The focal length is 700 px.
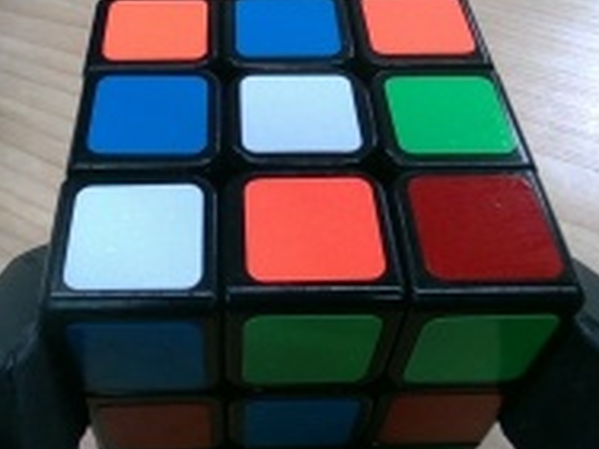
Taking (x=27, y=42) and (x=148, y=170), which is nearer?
(x=148, y=170)

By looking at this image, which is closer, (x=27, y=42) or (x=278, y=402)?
(x=278, y=402)

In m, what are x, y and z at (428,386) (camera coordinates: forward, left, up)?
(0.077, -0.014, -0.018)

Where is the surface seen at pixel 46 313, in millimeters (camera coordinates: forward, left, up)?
(62, 23, -8)

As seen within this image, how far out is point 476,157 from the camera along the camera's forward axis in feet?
0.249

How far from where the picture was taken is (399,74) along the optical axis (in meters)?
0.083

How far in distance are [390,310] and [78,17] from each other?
16.1cm

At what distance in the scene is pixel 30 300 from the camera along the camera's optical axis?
72 millimetres

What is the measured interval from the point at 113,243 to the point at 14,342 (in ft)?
0.043

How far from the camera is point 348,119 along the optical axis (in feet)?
0.255

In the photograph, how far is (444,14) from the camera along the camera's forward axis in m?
0.090

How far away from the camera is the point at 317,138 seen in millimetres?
76

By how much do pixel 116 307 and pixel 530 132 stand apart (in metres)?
0.137

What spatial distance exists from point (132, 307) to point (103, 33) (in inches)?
1.56

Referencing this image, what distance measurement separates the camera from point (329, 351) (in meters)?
0.070

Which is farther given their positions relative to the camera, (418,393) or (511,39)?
(511,39)

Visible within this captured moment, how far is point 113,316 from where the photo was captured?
6.2 centimetres

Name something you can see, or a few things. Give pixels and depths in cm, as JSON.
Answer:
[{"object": "cube", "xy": [307, 246], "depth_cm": 6.7}]
